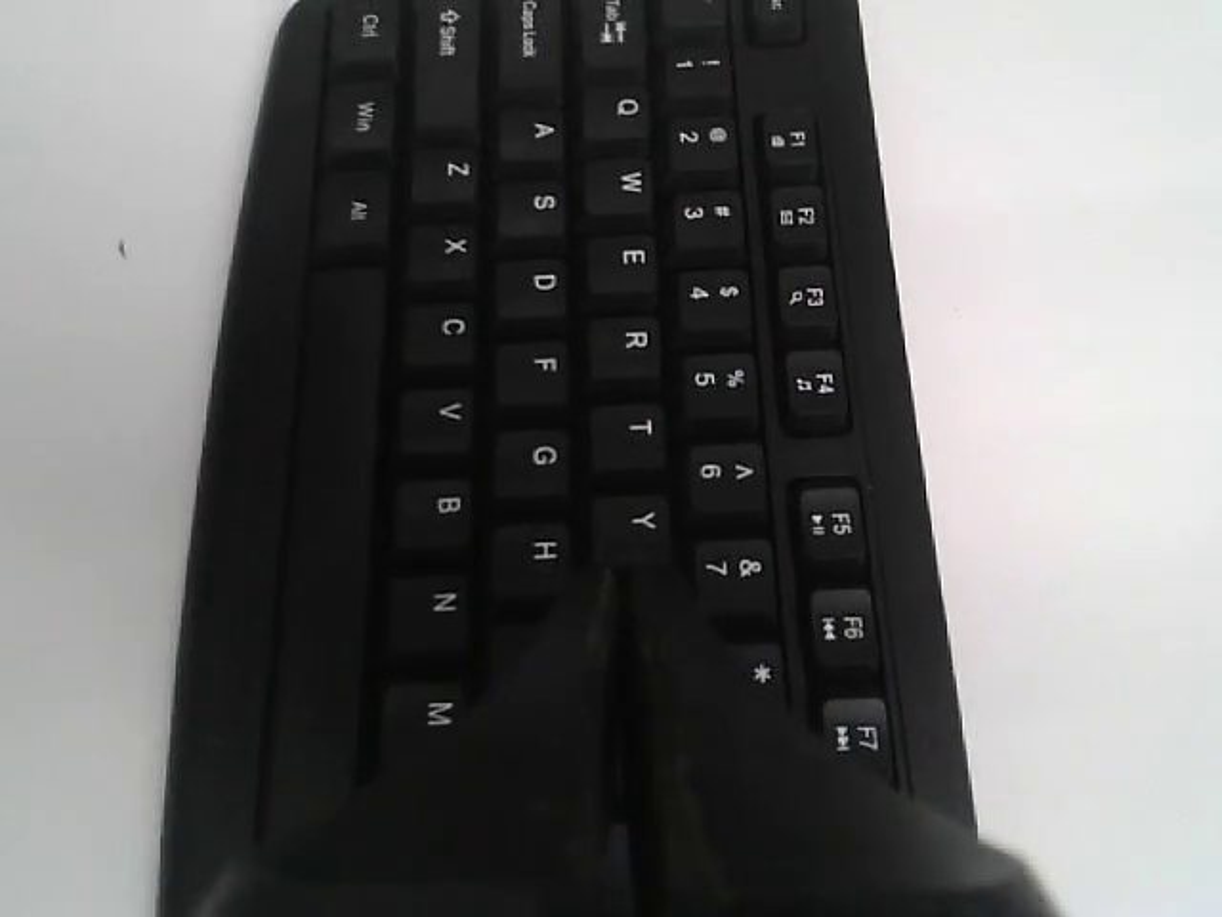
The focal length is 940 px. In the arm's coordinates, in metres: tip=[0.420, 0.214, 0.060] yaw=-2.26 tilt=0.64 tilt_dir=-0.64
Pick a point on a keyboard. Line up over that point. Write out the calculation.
Keyboard: at (562, 306)
Where the gripper would land: (621, 689)
Error right in the picture ≈ -0.013 m
Error up in the picture ≈ 0.075 m
Picture right, in the arm's axes = (cos(yaw), sin(yaw)) = (cos(-2.26), sin(-2.26)) = (-0.636, -0.772)
Picture up, in the arm's axes = (-sin(yaw), cos(yaw)) = (0.772, -0.636)
Move = error right × picture right + error up × picture up = -0.013 × (-0.636, -0.772) + 0.075 × (0.772, -0.636) = (0.066, -0.038) m
New position = tip + move = (0.420, 0.214) + (0.066, -0.038) = (0.486, 0.176) m
Length of the move = √(0.066² + (-0.038)²) = 0.076 m
Lined up before the move (within 0.02 m)? 0.076 ≥ 0.02, so no
